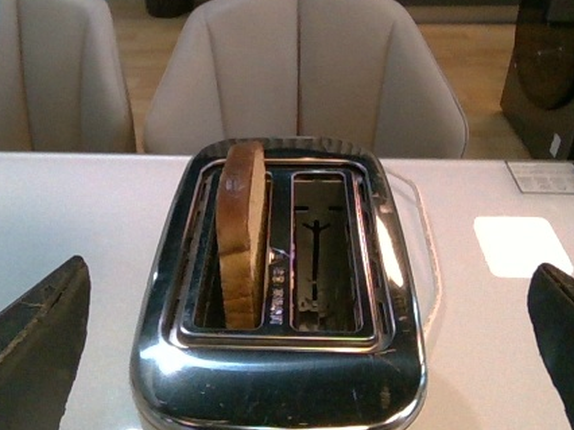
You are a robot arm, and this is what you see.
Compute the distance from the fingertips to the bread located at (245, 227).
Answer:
19.5 cm
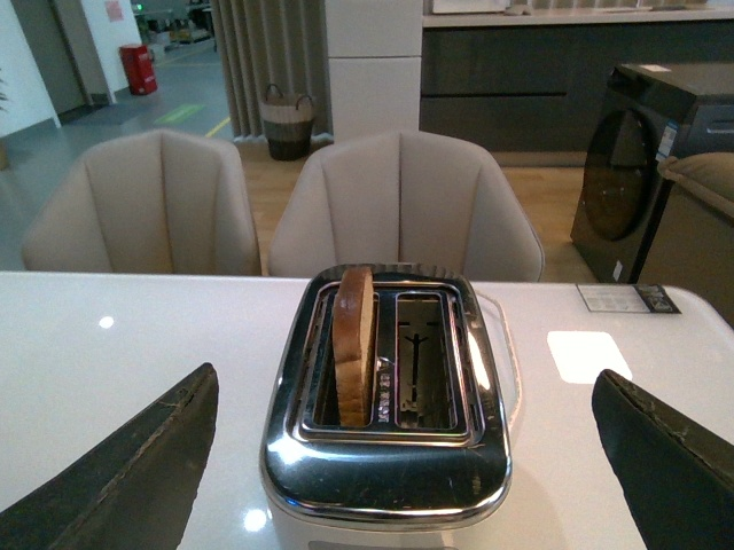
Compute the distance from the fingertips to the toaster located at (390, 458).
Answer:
18.0 cm
